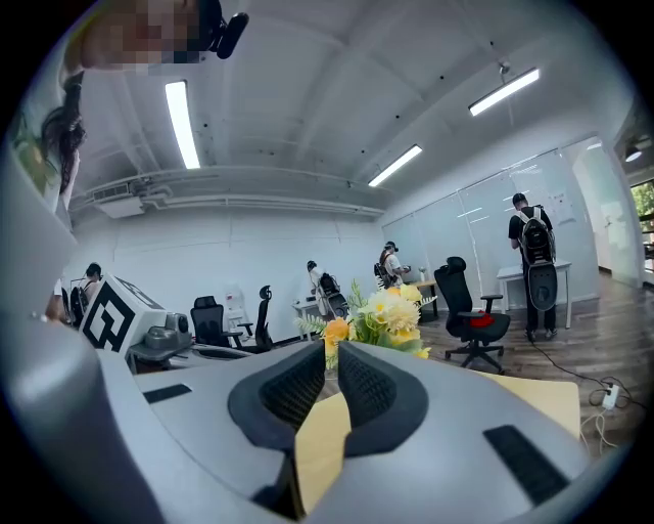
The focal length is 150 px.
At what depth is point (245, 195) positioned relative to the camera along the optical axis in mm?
2503

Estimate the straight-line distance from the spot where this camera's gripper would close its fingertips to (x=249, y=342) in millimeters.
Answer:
2283

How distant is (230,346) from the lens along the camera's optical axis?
1844 millimetres

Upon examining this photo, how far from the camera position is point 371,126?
2.512 m

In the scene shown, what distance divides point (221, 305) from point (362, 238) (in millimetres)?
3697

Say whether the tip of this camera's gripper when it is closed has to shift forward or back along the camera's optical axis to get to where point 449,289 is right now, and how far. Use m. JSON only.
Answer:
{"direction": "forward", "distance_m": 1.217}

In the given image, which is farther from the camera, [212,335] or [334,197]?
[334,197]

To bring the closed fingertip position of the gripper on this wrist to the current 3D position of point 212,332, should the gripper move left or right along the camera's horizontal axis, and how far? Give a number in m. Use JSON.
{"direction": "left", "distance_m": 1.796}

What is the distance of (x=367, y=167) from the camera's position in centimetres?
341.2

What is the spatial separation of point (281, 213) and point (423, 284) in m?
3.396

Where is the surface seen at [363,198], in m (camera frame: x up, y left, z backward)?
(1.891, -1.019, -4.349)

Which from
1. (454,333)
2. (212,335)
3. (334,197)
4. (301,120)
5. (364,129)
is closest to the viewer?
(454,333)

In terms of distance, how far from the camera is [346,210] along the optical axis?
383.6cm

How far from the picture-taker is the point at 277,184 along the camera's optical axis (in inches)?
127.12

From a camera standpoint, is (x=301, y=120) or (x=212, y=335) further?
(x=301, y=120)

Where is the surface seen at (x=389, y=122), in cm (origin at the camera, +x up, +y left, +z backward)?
(284.8, -124.3, -239.5)

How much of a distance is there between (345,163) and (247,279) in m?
3.556

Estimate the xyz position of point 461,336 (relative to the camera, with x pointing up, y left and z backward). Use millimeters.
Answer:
(-691, -1223, -1082)

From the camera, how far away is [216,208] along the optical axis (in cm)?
273.3

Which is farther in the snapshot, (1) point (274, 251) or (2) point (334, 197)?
(2) point (334, 197)

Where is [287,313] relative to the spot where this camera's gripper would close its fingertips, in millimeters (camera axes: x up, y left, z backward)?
(-1022, 846, -2924)

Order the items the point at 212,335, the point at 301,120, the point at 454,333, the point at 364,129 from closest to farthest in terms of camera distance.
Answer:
the point at 454,333, the point at 212,335, the point at 301,120, the point at 364,129

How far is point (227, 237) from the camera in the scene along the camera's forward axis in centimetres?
275.4

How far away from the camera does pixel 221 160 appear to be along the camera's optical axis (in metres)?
2.377

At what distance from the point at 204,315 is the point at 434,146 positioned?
5.786 metres

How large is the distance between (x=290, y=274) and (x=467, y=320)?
2983 mm

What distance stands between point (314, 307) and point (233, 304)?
1.546 m
